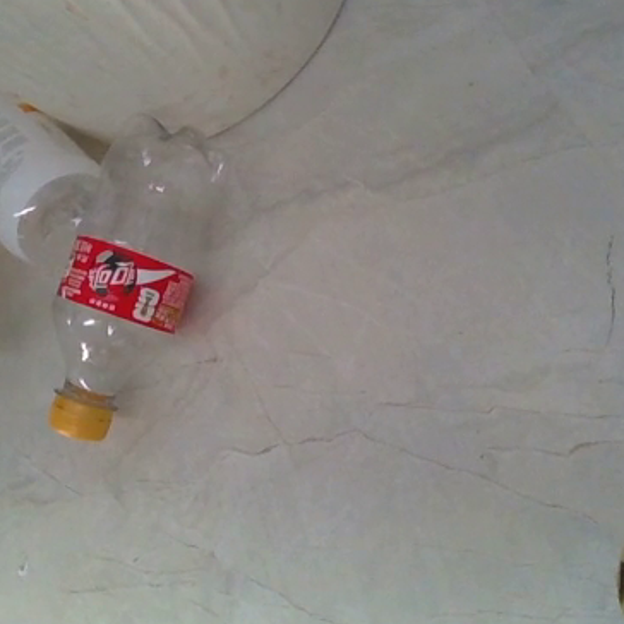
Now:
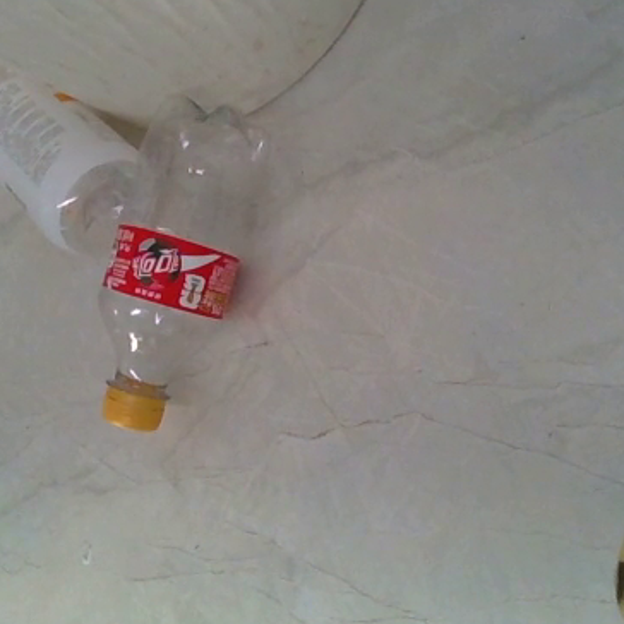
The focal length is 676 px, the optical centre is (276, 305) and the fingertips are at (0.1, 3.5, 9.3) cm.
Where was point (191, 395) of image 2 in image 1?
[138, 407]
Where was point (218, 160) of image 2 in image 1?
[178, 179]
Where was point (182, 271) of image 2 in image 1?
[137, 284]
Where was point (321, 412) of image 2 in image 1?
[266, 428]
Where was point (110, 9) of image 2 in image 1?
[82, 27]
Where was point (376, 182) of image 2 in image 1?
[329, 210]
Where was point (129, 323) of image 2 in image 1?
[81, 333]
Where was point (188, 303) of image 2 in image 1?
[141, 316]
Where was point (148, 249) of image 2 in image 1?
[105, 261]
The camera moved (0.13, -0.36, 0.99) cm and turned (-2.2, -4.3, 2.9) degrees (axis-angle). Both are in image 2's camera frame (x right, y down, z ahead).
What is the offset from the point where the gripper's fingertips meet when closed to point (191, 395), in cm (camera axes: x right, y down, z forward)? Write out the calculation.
In image 1: (138, 407)
Lens distortion: small, but the shift is too small to rely on once the turn is undone
Depth ≈ 35.5 cm
Right of the camera = (x − centre x) × depth ÷ focal length = (191 − 276) × 35.5 ÷ 676 = -4.5 cm
Down from the camera = (y − centre y) × depth ÷ focal length = (395 − 305) × 35.5 ÷ 676 = 4.7 cm
Offset = (right, down, depth) − fingertips = (-4.5, 4.7, 35.5) − (0.1, 3.5, 9.3) = (-4.6, 1.2, 26.2) cm
Between the fingers? no
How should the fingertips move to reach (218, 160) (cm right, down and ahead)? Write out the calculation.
In image 1: (178, 179)
Lens distortion: small
Corrected for the turn = (178, 179) rotated by (2.2, 4.3, -2.9) degrees = (222, 157)
Parallax in x = 222 − 218 = 4 px, too small to triangulate
Depth ≈ 33.7 cm
Right of the camera = (x − centre x) × depth ÷ focal length = (218 − 276) × 33.7 ÷ 676 = -2.9 cm
Down from the camera = (y − centre y) × depth ÷ focal length = (160 − 305) × 33.7 ÷ 676 = -7.2 cm
Offset = (right, down, depth) − fingertips = (-2.9, -7.2, 33.7) − (0.1, 3.5, 9.3) = (-3.0, -10.7, 24.4) cm
Between the fingers? no
